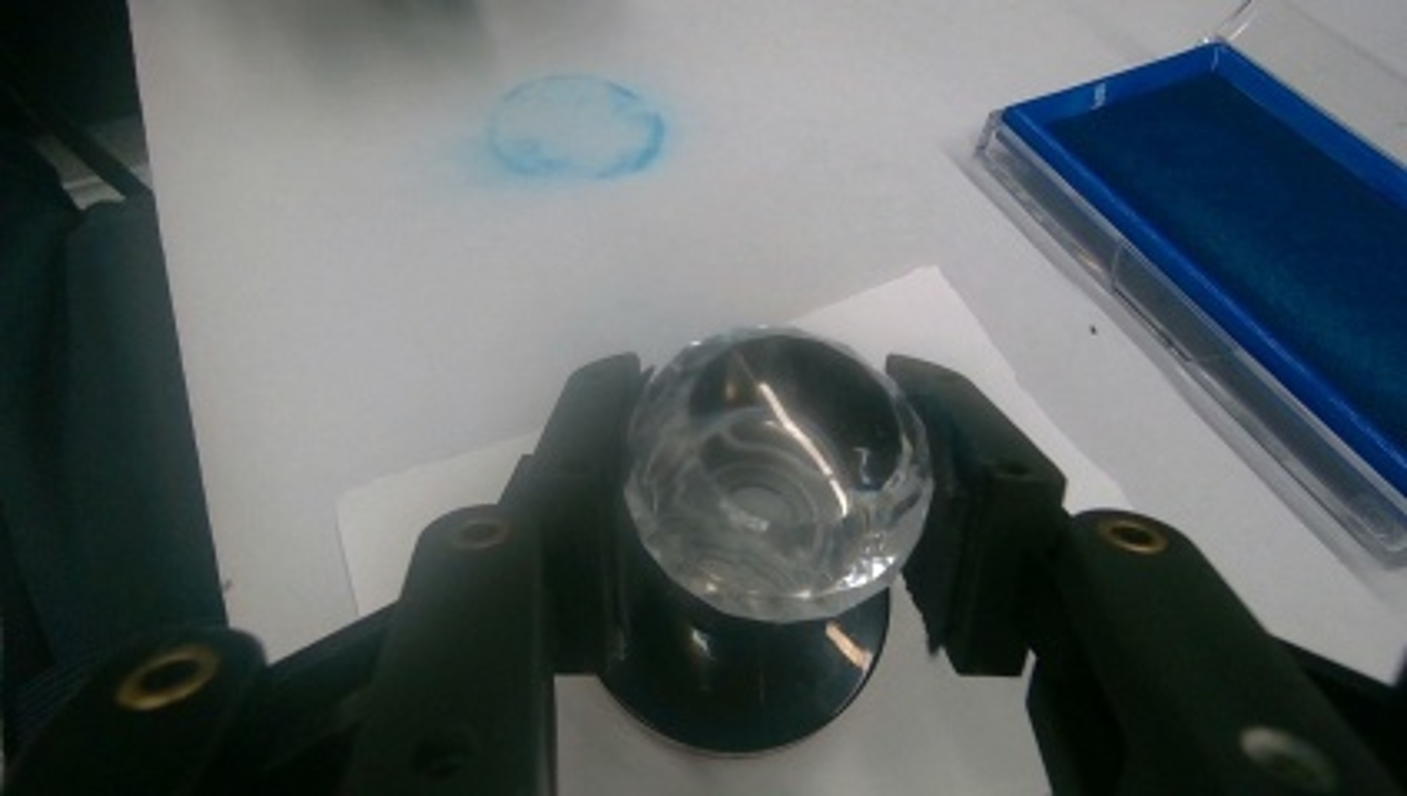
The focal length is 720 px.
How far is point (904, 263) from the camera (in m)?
0.182
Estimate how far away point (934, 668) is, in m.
0.129
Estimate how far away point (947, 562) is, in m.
0.082
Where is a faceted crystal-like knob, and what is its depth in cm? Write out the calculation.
Location: (778, 482)
Edges: (628, 475), (930, 475)
Size in pixels = 930 − 628 = 302 px
Physical size ≈ 3.5 cm
Depth = focal length × physical size ÷ size in pixels = 720 × 3.5 ÷ 302 = 8.3 cm
